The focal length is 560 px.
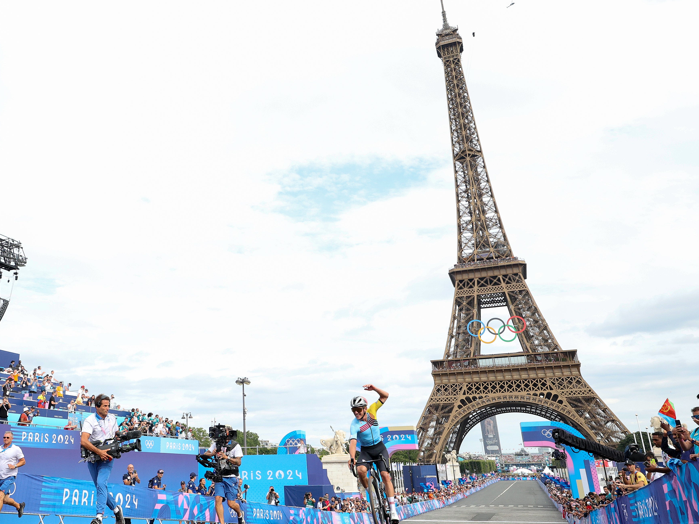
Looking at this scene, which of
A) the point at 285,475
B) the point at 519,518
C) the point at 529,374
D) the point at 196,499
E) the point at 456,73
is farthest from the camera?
the point at 456,73

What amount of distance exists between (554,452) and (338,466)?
16.3 metres

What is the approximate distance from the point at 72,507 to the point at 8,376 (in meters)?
18.4

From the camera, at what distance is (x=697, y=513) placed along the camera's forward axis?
7.98 metres

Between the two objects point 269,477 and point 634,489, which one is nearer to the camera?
point 634,489

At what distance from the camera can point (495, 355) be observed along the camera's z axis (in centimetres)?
5435

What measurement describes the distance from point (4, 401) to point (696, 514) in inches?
790

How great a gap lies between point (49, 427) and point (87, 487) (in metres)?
7.19

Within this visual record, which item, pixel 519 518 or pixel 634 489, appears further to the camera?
pixel 519 518

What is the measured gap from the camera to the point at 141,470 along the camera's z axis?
76.3 ft

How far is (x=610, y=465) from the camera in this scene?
109 feet

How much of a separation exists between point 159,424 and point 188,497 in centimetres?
1251

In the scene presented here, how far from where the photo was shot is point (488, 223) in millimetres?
61268

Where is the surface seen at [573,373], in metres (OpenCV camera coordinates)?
(20.64, 10.29, 51.45)

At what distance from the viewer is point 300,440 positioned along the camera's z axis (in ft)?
113

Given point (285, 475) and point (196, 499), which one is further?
point (285, 475)

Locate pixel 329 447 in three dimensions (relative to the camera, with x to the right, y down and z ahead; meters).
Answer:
(-1.46, 13.25, 39.80)

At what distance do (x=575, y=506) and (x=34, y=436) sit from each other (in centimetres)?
2336

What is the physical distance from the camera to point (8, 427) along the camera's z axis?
18964 mm

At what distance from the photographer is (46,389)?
93.1 feet

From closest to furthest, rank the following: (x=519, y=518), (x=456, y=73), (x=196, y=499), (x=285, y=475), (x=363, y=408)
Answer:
(x=363, y=408) → (x=196, y=499) → (x=285, y=475) → (x=519, y=518) → (x=456, y=73)

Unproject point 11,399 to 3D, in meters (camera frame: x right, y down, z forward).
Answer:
(-15.09, 6.16, 24.66)

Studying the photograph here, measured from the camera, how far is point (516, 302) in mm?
57162
